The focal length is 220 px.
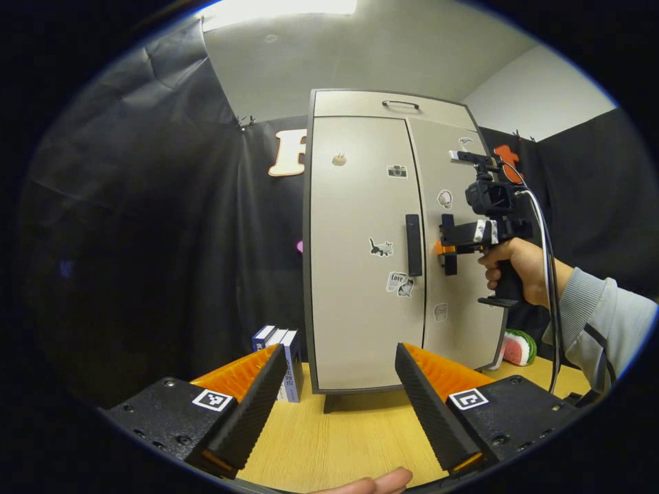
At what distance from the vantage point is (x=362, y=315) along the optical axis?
1.450ft

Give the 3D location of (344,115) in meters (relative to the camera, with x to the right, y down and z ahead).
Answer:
(0.035, -0.402, 0.492)

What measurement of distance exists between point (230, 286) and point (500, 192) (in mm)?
920

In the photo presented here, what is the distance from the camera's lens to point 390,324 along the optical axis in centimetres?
44.0

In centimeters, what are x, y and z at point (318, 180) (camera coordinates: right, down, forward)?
(-2.6, -16.9, 46.7)

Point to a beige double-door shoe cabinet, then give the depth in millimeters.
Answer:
[355, 206], 460 millimeters

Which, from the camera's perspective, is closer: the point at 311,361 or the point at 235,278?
the point at 311,361

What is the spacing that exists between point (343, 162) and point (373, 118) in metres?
0.194

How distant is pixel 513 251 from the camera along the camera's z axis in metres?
0.226

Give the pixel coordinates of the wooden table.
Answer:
(341, 439)

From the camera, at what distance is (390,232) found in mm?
453

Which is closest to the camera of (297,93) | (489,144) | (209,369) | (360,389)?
(360,389)

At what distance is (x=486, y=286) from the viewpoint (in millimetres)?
434

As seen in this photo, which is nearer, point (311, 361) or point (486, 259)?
point (486, 259)

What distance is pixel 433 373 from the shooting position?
92 millimetres

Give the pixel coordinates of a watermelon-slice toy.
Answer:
[519, 346]

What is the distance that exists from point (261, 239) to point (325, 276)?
554 millimetres

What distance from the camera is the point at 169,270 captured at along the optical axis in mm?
494

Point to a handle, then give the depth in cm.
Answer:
[399, 104], 49.5 cm

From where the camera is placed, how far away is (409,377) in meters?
0.104

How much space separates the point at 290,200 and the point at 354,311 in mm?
664
